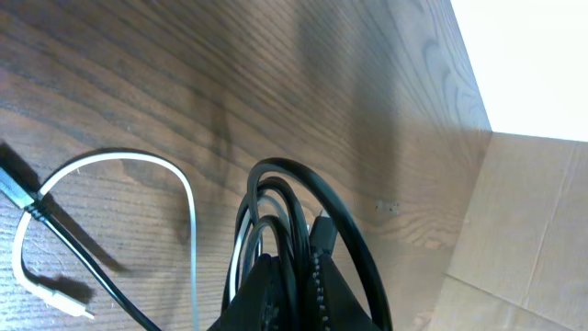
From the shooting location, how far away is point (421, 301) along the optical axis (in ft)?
2.22

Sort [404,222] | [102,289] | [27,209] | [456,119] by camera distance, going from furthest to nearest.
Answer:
[456,119] → [404,222] → [102,289] → [27,209]

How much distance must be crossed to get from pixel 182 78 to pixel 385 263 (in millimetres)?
409

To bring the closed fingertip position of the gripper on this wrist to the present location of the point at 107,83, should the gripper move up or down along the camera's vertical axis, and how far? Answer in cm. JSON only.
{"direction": "up", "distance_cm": 7.5}

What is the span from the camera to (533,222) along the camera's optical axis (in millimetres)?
708

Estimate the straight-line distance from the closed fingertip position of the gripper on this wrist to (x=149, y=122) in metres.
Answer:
0.12

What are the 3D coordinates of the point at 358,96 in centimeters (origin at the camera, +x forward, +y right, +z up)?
(30.8, 6.4, 7.2)

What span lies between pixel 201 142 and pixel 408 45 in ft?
0.95

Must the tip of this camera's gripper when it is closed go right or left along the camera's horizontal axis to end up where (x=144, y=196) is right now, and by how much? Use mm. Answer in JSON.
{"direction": "left", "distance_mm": 87}

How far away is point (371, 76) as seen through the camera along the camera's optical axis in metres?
0.32

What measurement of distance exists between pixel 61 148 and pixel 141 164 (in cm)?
3.7

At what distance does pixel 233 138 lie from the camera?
20.9 centimetres

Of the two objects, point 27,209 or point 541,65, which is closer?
point 27,209

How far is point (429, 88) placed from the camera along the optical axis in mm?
436

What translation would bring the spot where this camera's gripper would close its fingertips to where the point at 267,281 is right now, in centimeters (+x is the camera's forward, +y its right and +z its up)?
(-2.1, -0.6, 0.5)

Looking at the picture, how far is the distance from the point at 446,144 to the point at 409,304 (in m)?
0.33

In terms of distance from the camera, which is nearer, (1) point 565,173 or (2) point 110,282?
(2) point 110,282

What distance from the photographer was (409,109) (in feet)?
1.32

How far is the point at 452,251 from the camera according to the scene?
2.587 ft

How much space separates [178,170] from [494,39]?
0.53 metres

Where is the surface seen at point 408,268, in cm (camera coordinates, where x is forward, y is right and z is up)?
(55.4, 20.9, -19.2)

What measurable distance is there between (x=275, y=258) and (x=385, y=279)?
44.9cm

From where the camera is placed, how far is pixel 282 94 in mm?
232

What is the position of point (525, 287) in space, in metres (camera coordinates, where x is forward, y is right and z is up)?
(0.686, 0.534, -0.282)

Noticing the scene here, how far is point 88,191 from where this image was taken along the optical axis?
0.15m

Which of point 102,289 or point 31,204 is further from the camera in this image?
point 102,289

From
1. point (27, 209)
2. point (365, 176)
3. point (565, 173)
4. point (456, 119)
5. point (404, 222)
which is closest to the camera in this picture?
point (27, 209)
